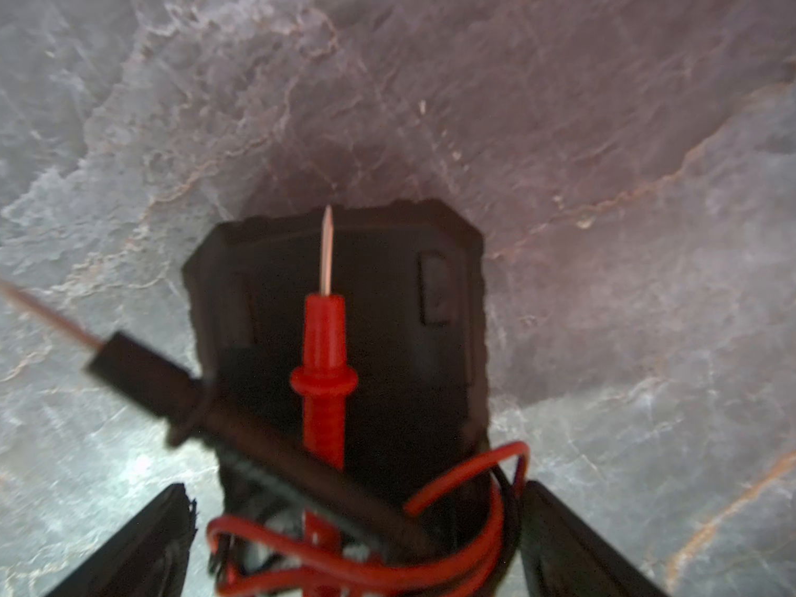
wrist-cam vertical offset from the gripper's centerline to the black multimeter located at x=386, y=311 = 2.1 inches up
the black multimeter located at x=386, y=311 lateral offset relative to the gripper = 0.3 inches right
